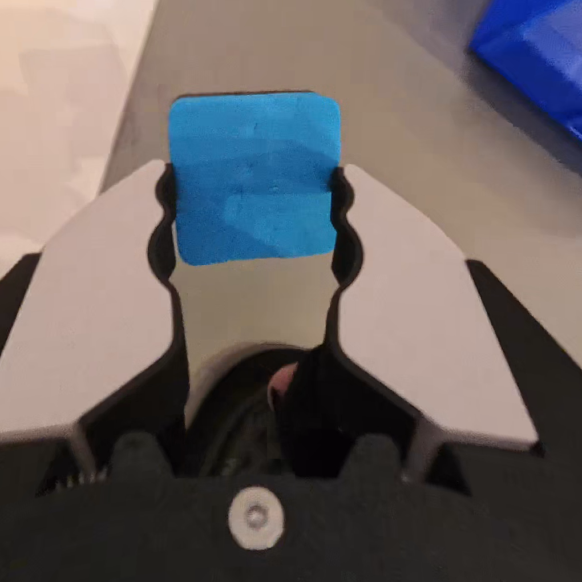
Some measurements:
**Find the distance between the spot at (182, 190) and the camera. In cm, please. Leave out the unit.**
12.8

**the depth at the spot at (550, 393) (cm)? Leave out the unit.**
7.5

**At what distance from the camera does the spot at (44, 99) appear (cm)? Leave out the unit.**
17.7

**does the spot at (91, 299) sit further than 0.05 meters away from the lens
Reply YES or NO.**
YES

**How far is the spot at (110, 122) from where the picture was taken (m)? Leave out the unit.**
0.188

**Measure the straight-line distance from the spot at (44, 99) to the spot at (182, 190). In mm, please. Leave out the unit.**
103

